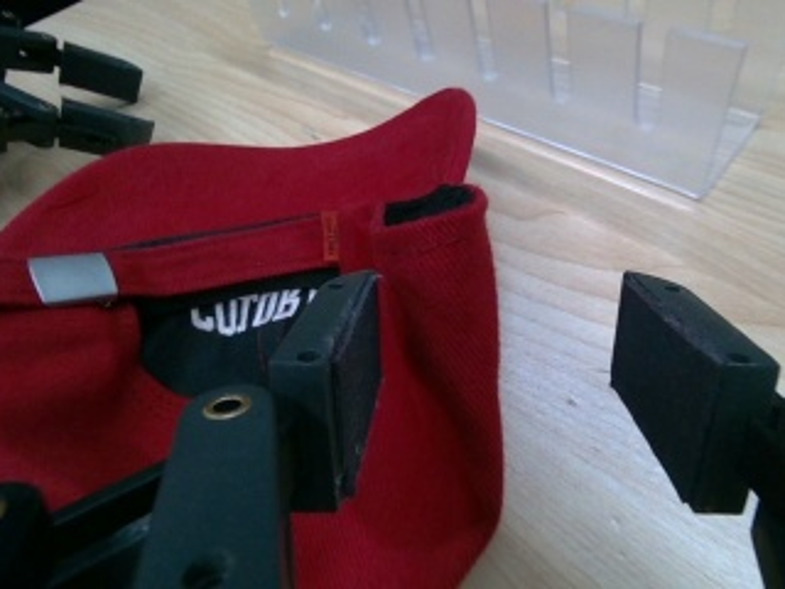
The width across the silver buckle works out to 1.5 centimeters.
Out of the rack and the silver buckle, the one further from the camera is the rack.
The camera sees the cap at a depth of 23.0 centimeters.
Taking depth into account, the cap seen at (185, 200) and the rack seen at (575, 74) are 17.3 centimeters apart.
